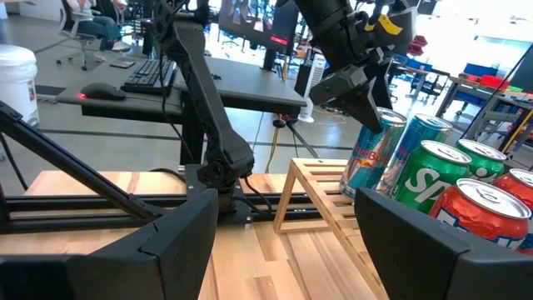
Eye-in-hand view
### Is the blue Red Bull can at (375,146) at a distance of less than 10 cm from the tips of the gripper fingers?
Nope

### Is the blue-tabbed can at (428,127) at a distance of less than 50 cm from the tips of the gripper fingers?
Yep

